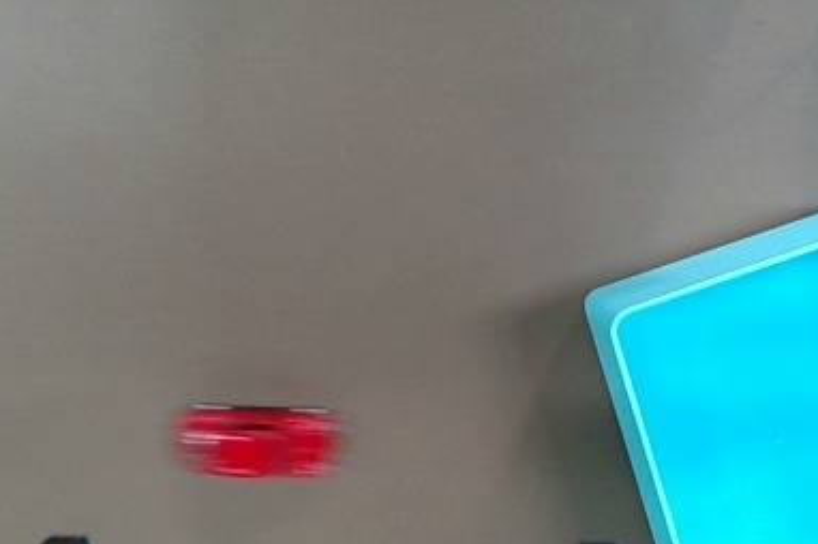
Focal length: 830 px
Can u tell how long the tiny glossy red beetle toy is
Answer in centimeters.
11.7 cm, roughly.
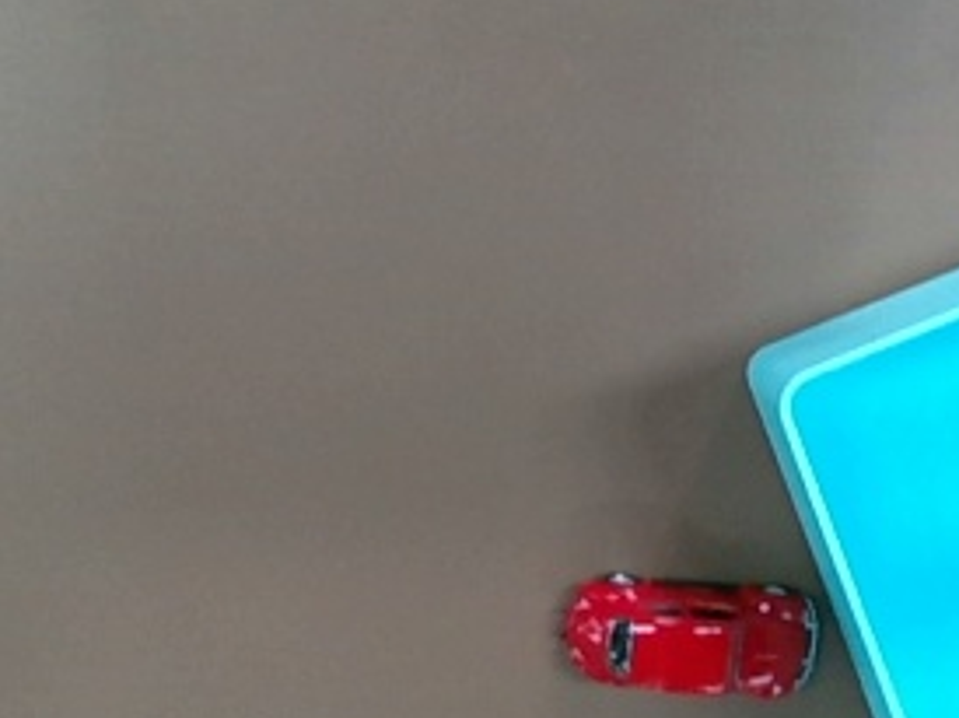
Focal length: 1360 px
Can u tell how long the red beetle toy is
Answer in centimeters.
11.2 cm, roughly.
